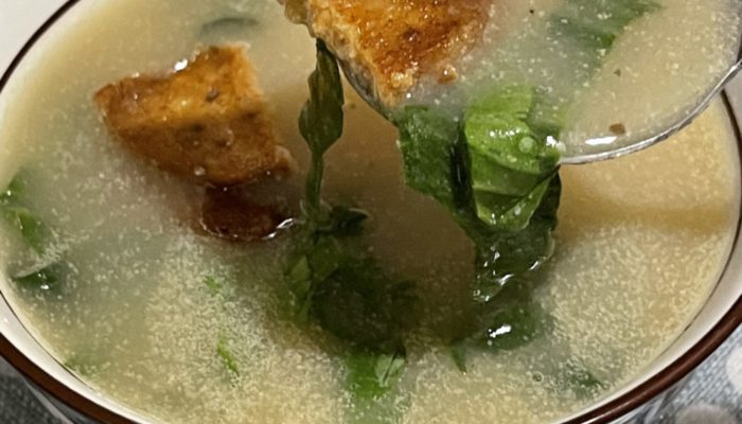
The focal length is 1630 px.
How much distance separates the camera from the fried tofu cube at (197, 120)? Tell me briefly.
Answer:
Around 25.6 cm.
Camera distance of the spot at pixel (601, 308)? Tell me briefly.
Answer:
Roughly 23.8 cm from the viewpoint.
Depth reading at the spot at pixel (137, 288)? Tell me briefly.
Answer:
Around 24.3 cm.
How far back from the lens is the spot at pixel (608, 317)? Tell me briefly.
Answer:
Somewhere near 23.7 cm.
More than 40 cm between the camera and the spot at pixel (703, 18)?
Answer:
No.
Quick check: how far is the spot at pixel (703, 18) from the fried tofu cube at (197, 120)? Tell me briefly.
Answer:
Just about 8.0 cm.
